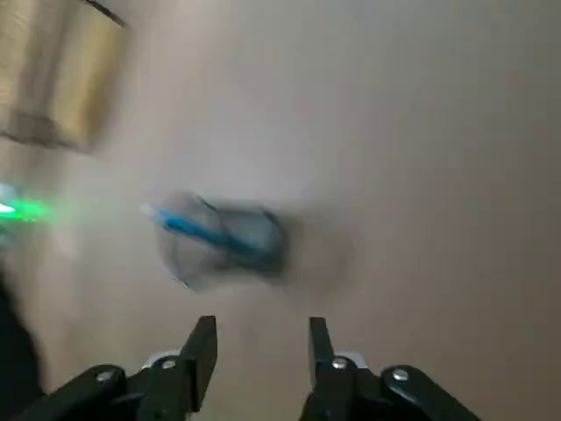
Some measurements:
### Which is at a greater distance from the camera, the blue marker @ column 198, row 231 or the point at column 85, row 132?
point at column 85, row 132

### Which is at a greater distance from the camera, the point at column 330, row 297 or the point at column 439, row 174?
point at column 330, row 297

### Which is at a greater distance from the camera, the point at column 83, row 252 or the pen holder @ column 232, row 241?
point at column 83, row 252

